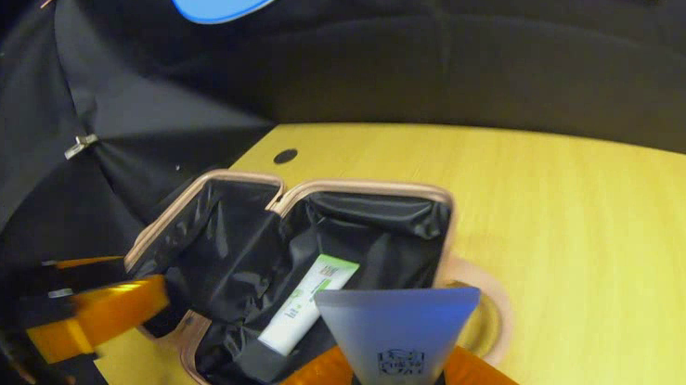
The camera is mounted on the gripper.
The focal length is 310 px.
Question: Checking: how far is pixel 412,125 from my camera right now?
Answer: Its depth is about 58.7 cm.

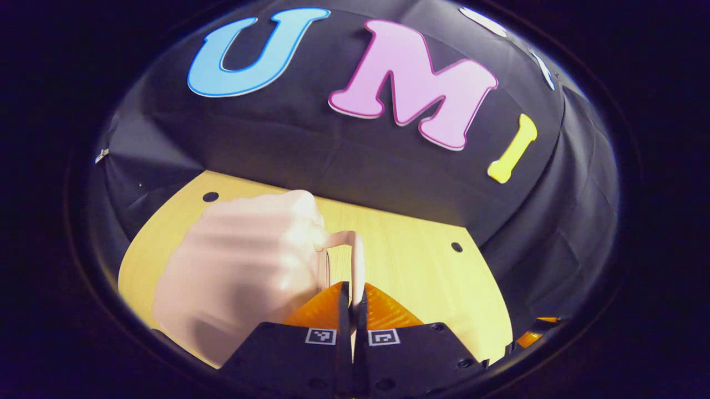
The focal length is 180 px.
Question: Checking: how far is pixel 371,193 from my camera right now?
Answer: Its depth is about 51.3 cm.

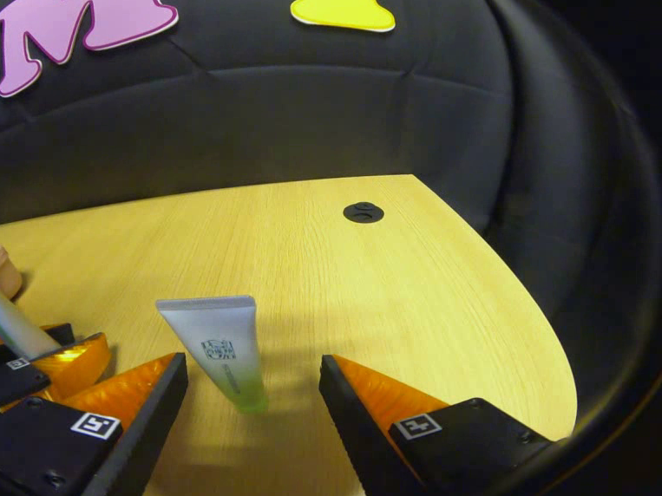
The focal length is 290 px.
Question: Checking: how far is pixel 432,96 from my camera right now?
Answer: Its depth is about 39.7 cm.

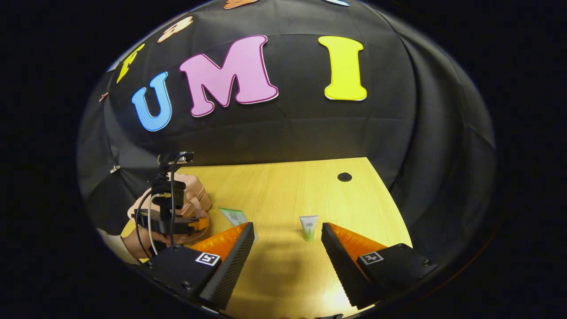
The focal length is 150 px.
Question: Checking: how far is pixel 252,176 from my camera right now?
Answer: Its depth is about 61.0 cm.

